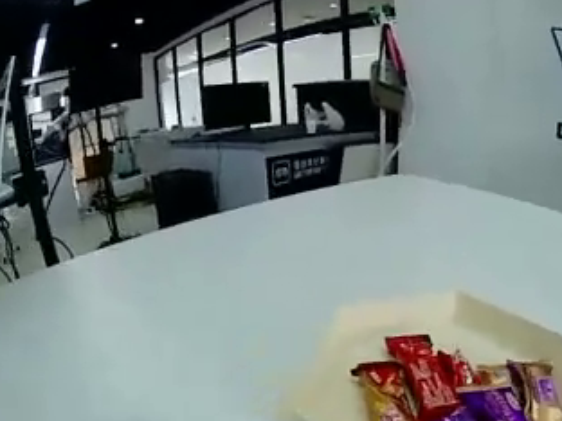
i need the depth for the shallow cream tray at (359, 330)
about 0.27 m

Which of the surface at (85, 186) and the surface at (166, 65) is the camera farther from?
the surface at (166, 65)

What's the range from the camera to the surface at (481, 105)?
about 2.19 m

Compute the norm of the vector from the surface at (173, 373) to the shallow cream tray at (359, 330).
about 0.15 m

